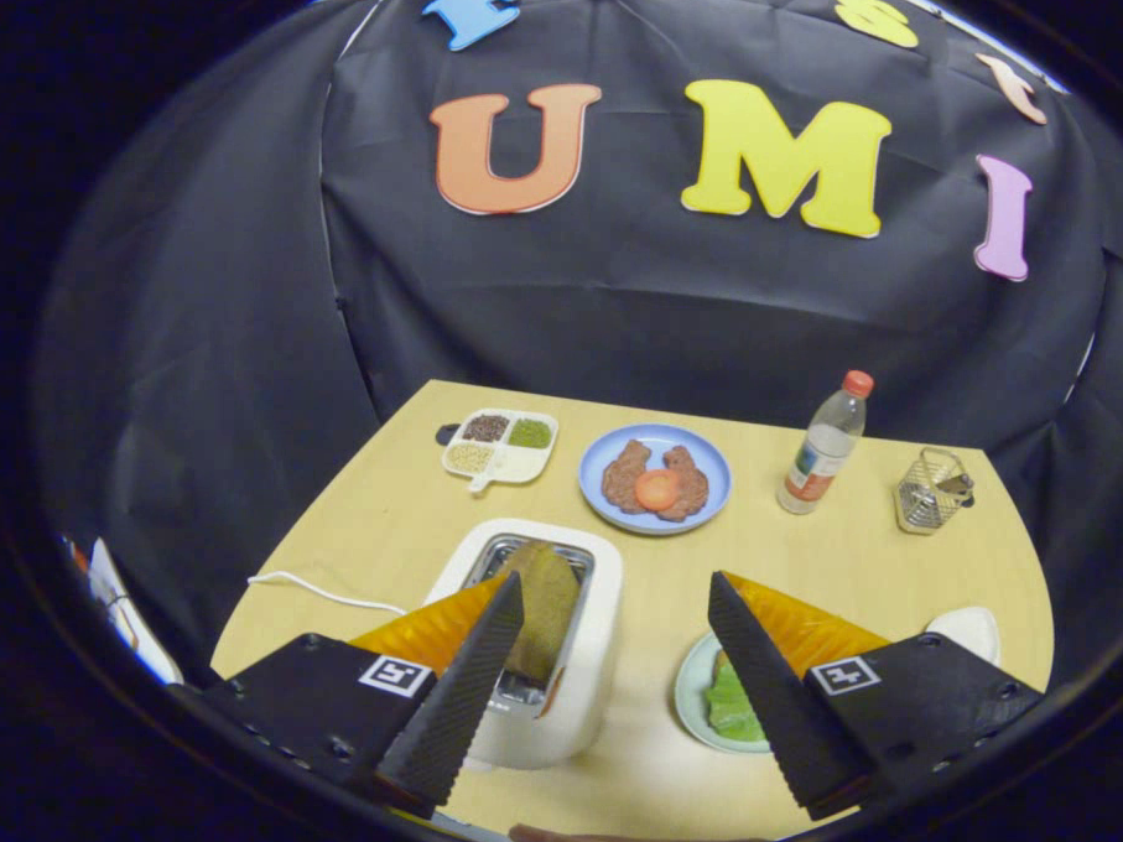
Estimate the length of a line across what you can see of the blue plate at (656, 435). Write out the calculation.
Actual size ≈ 19.8 cm
Edges: (580, 479), (729, 479)
Size in the image = 729 - 580 = 149 px
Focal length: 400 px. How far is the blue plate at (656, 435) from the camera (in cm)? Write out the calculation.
Distance = focal length * actual size / size in the image = 400 * 19.8 / 149 = 53.2 cm
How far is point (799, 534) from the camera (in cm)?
45.2
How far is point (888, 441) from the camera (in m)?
0.607
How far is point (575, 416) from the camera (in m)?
0.638
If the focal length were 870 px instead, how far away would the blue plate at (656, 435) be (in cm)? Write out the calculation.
Distance = focal length * actual size / size in the image = 870 * 19.8 / 149 = 115.6 cm
